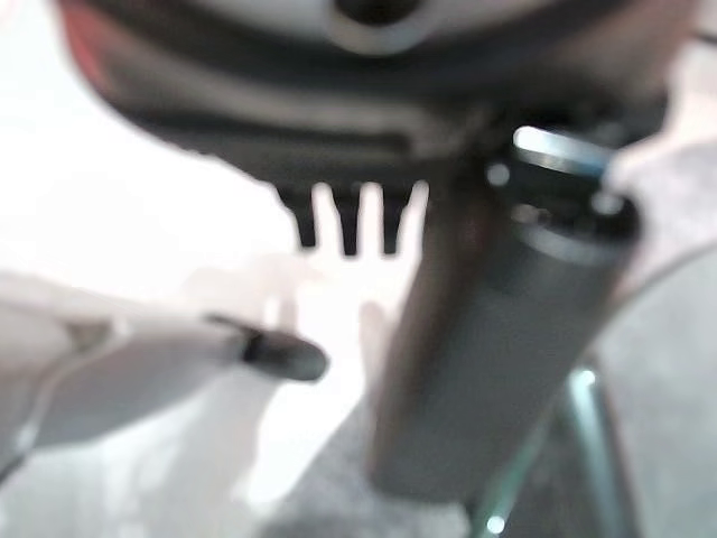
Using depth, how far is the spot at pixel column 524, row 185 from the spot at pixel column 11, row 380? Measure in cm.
Approximately 17.7 centimeters.
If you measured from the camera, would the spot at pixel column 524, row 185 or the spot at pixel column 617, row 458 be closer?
The spot at pixel column 524, row 185.
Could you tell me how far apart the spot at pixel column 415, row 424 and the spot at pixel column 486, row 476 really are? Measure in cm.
Approximately 1.9 centimeters.
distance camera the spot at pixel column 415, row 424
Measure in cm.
Approximately 6.5 centimeters.
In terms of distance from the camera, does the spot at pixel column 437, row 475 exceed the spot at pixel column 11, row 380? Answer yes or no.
No.
